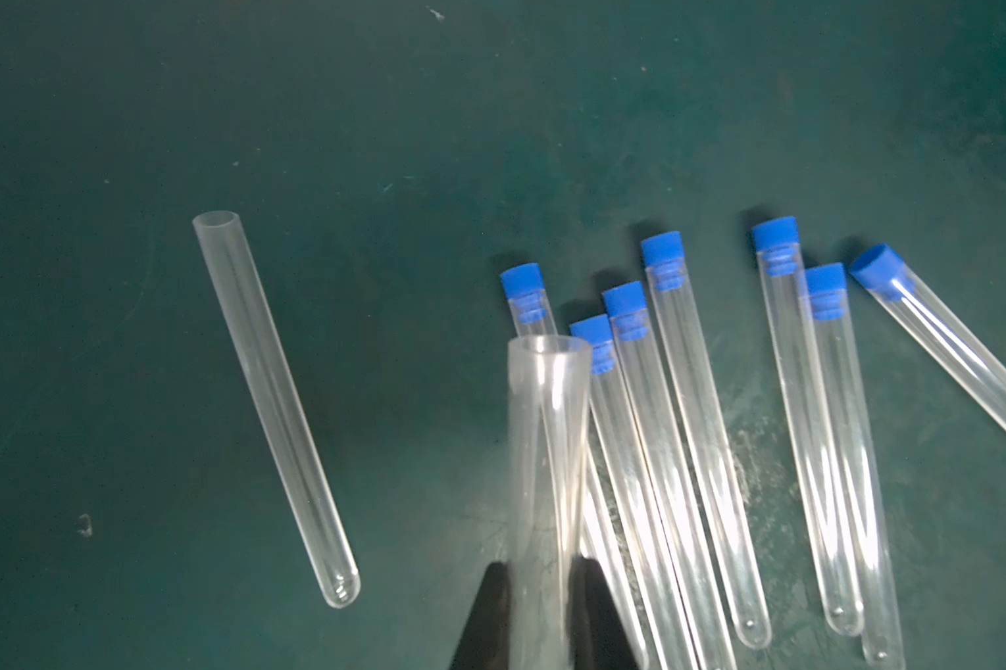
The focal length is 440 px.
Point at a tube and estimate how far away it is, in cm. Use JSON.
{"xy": [218, 229], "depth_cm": 17.0}
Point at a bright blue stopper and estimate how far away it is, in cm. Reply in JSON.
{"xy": [881, 267], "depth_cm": 17.2}
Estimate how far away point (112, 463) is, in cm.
17.0
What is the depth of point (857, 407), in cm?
17.6
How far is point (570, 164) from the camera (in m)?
0.175
